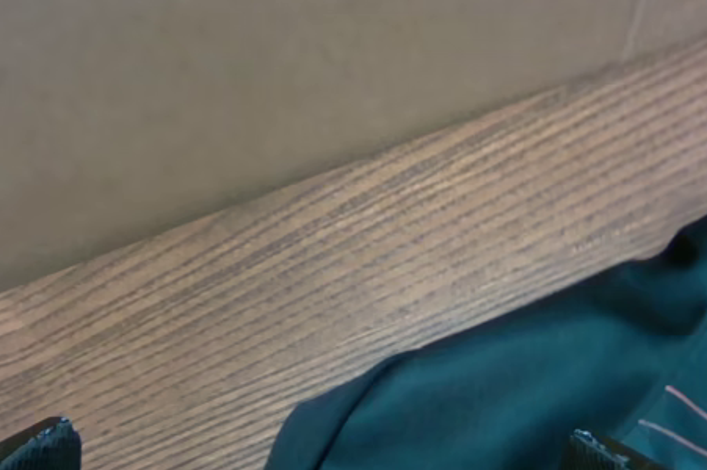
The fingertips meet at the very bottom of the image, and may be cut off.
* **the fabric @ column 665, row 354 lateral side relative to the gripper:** right
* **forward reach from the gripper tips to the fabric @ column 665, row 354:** 0.045 m
